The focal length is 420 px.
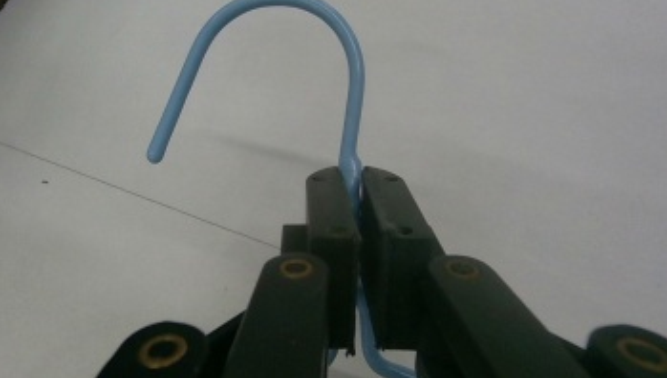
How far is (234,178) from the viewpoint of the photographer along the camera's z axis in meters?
0.175

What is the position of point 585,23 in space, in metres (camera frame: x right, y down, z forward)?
(0.108, -0.071, 0.182)

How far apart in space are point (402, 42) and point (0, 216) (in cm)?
19.8

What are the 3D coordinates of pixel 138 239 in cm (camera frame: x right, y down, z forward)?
(-8.2, 2.1, 17.0)

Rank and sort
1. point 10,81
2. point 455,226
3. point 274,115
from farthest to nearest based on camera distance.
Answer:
point 10,81 → point 274,115 → point 455,226

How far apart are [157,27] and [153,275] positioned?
4.89 inches

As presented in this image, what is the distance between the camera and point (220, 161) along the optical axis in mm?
178

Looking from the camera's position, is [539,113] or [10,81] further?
[10,81]

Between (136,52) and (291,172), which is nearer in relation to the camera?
(291,172)

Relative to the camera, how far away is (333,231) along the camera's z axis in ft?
0.229

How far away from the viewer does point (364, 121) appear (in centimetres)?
17.7

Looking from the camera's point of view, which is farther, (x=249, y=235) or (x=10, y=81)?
(x=10, y=81)

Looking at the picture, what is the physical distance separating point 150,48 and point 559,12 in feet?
0.625

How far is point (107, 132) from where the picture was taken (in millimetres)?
188

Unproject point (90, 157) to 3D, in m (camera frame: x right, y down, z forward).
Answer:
(-0.112, -0.015, 0.185)

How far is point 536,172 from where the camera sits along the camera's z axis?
164mm

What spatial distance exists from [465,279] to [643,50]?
0.171 meters

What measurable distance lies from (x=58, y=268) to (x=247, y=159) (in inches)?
3.64

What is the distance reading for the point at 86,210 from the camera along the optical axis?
177 millimetres

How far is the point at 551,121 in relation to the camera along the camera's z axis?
0.169 metres

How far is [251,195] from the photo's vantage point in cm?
17.2

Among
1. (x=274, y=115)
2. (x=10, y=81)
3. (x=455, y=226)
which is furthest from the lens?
(x=10, y=81)

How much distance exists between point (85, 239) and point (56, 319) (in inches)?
1.32
